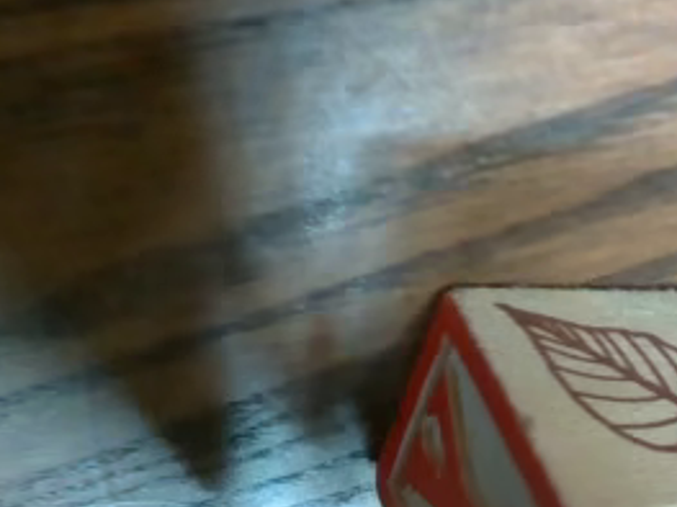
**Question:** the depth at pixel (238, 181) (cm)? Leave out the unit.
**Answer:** 7.0

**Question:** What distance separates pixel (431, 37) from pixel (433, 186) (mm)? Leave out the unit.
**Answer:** 14

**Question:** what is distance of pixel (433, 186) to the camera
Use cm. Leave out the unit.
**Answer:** 7.6

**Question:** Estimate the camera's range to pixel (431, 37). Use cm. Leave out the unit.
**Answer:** 6.7

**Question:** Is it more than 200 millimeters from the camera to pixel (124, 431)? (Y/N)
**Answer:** N

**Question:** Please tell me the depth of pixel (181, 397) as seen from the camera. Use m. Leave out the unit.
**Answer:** 0.084

